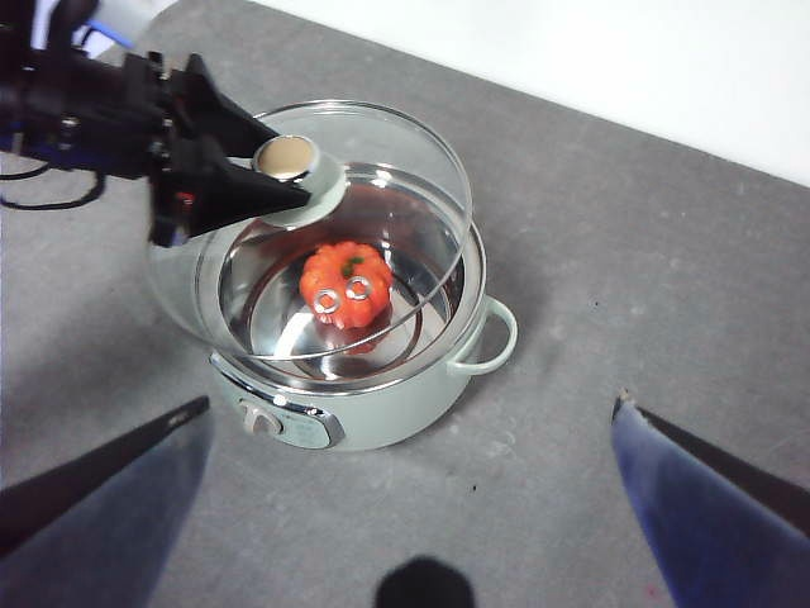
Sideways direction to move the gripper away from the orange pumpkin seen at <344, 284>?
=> right
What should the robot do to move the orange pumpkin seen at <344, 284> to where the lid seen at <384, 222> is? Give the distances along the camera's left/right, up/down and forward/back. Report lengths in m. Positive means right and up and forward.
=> (+0.031, +0.059, +0.042)
